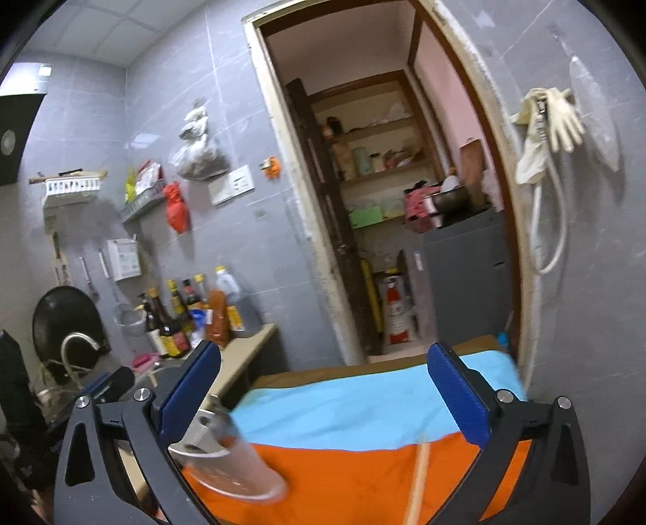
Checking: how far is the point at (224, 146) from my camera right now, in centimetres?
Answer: 73.6 centimetres
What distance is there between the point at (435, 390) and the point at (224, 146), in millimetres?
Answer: 900 millimetres
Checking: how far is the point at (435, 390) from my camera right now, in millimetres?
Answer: 321 millimetres
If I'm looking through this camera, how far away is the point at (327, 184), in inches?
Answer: 58.7 inches
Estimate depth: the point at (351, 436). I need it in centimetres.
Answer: 30.2 centimetres
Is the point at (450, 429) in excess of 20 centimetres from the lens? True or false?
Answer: True
